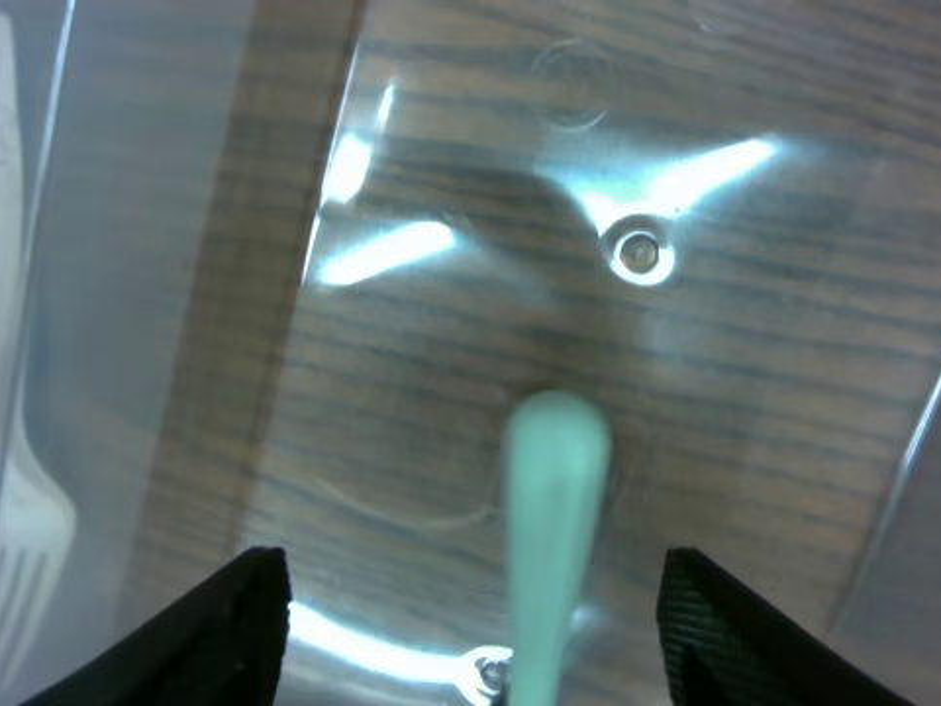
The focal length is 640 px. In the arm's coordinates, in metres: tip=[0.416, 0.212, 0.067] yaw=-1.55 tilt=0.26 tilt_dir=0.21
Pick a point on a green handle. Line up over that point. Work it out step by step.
Green handle: pixel (557, 440)
Spot straight below the gripper: (478, 434)
Error right in the image ~ 0.020 m
Error up in the image ~ 0.003 m
Image right, in the arm's axes = (cos(yaw), sin(yaw)) = (cos(-1.55), sin(-1.55)) = (0.021, -1.000)
Image up, in the arm's axes = (-sin(yaw), cos(yaw)) = (1.000, 0.021)
Move = error right * image right + error up * image up = 0.020 * (0.021, -1.000) + 0.003 * (1.000, 0.021) = (0.003, -0.020) m
Goal = tip + move = (0.416, 0.212) + (0.003, -0.020) = (0.419, 0.192) m
Length of the move = sqrt(0.003**2 + (-0.020)**2) = 0.02022 m
Lined up to begin with (within 0.02 m)? 0.02022 >= 0.02, so no
